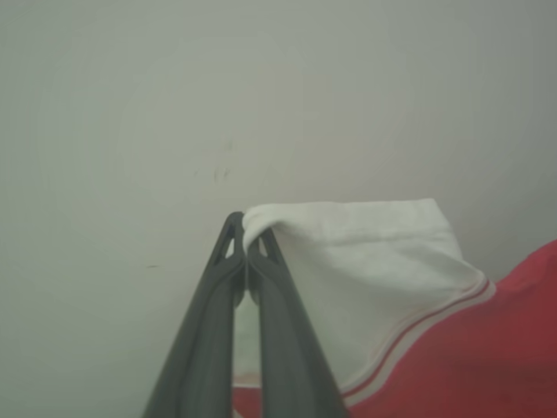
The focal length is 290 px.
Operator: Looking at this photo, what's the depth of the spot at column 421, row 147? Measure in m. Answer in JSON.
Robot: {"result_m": 0.386}
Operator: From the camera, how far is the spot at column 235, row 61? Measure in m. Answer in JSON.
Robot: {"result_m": 0.306}
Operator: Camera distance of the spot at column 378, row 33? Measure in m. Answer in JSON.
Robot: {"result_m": 0.330}
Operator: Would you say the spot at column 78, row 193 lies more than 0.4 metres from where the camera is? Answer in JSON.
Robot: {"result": false}
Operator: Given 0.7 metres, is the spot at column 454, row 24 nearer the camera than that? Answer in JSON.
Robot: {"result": true}
